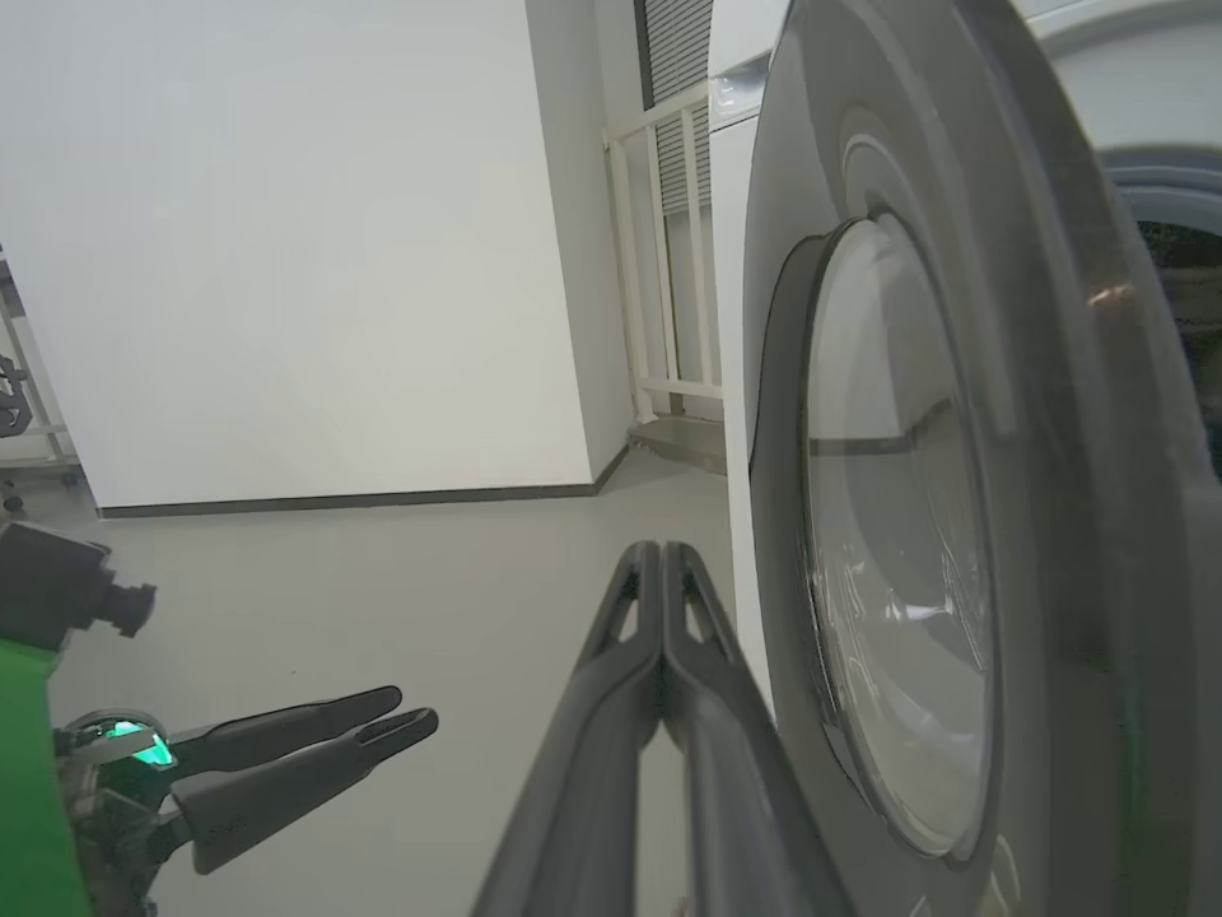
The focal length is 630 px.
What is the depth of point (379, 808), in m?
0.71
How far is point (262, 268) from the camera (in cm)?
155.3
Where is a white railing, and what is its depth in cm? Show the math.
Position in the image: (662, 294)
Opposite edges: (655, 105), (669, 403)
Size in the image = sqrt((669 - 655)^2 + (403 - 105)^2) = 298 px
True size ≈ 80.4 cm
Depth = focal length * true size / size in the image = 630 * 80.4 / 298 = 170.0 cm
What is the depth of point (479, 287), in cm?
153.5
